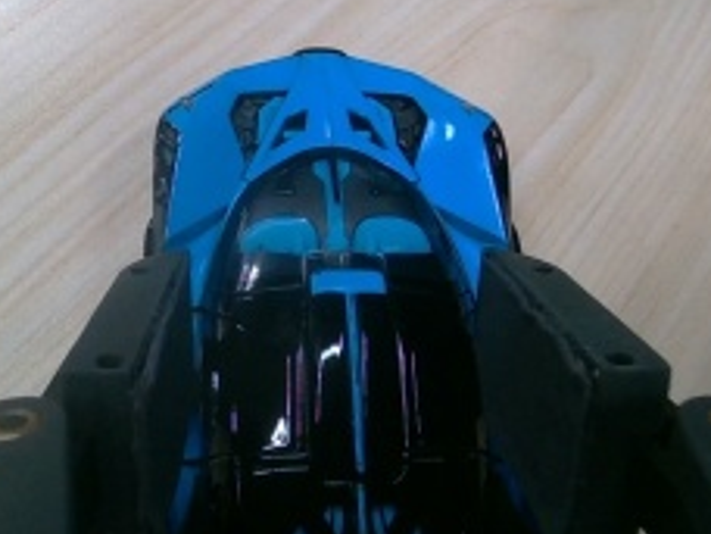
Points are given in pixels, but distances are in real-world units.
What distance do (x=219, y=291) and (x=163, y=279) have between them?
0.61 inches

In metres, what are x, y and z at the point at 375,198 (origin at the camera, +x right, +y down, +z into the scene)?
(0.003, -0.012, 0.124)

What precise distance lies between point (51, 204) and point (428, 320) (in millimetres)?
91

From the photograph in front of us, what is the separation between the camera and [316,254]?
11.3 centimetres

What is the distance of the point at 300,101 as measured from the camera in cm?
13.4

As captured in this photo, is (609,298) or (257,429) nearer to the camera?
(257,429)

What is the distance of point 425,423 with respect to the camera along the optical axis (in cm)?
9.2

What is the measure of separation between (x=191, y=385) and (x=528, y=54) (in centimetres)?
12.7

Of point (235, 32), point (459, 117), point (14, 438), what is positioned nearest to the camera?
point (14, 438)

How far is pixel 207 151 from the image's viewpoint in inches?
4.80

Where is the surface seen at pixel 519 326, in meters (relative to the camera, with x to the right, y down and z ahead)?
(0.019, 0.007, 0.084)

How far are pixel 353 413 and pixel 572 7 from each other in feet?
0.441

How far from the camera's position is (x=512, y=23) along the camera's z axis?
177 mm

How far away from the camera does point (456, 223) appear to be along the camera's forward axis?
0.125 meters

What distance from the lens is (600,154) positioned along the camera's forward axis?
16.4cm

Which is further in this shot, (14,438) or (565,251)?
(565,251)

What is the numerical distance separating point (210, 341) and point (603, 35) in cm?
13.8

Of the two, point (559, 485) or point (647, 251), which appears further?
point (647, 251)

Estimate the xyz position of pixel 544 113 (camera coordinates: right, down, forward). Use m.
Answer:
(0.044, -0.036, 0.167)

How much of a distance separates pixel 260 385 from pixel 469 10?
0.128 meters

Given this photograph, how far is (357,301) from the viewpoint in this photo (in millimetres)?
103

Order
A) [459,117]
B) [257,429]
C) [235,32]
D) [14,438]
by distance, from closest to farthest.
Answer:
[14,438], [257,429], [459,117], [235,32]

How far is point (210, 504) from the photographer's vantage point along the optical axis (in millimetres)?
82
